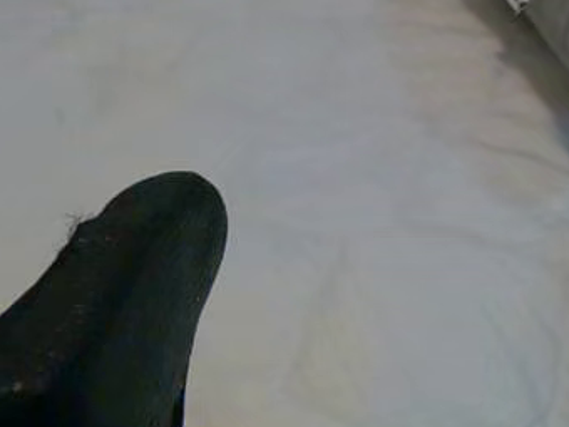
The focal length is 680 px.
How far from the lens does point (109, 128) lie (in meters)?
0.44

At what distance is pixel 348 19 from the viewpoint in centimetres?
48.9

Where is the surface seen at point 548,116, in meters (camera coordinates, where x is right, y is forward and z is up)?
(0.157, 0.390, 0.057)

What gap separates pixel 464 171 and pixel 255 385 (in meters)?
0.16

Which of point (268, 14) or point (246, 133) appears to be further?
point (268, 14)

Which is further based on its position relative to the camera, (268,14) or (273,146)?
(268,14)

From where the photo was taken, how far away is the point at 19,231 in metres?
0.39

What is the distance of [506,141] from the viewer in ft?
1.25

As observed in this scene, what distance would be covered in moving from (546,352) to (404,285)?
71 millimetres

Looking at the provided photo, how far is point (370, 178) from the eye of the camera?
1.240 feet

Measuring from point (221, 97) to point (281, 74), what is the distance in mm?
43

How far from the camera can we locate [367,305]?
1.055ft

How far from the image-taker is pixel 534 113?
394mm

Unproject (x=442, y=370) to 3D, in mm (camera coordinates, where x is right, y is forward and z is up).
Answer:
(68, 294, -68)

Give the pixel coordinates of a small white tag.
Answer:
(512, 0)

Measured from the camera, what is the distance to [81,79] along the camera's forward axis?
0.48m

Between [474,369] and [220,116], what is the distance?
8.82 inches

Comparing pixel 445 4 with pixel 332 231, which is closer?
pixel 332 231
